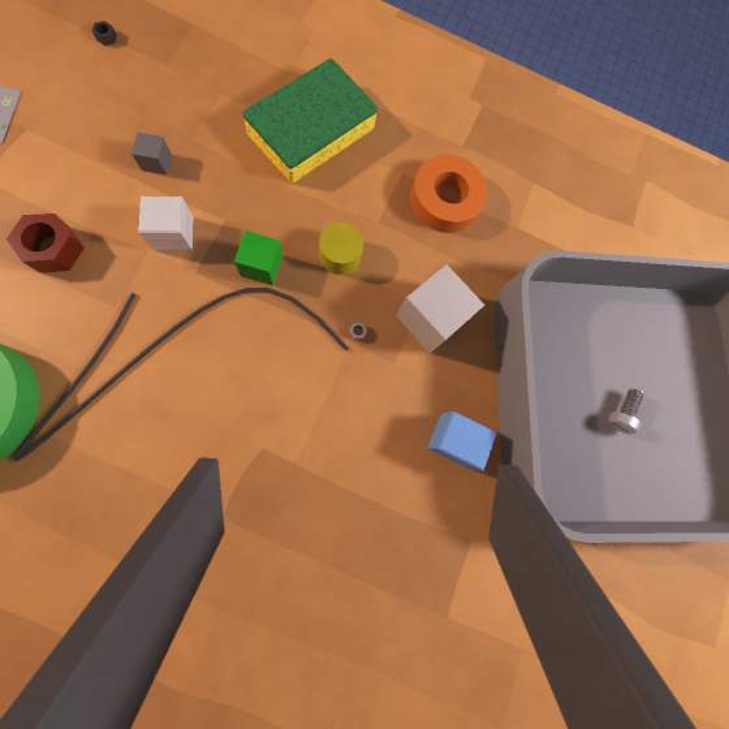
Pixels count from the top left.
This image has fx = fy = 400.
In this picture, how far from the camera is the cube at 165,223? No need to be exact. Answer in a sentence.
The camera is 31 centimeters from the cube at 165,223.
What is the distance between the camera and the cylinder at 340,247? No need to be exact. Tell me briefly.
About 33 centimeters.
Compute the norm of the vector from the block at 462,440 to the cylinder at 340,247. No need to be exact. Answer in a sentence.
It comes to 18 centimeters.
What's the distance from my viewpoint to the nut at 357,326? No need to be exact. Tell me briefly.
About 34 centimeters from the camera.
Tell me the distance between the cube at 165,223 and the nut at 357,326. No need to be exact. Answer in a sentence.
The distance is about 17 centimeters.
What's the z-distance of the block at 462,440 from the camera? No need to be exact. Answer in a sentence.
The depth is 30 centimeters.
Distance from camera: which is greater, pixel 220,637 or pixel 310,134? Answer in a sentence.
Pixel 310,134 lies farther out.
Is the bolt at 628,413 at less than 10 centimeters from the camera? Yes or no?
no
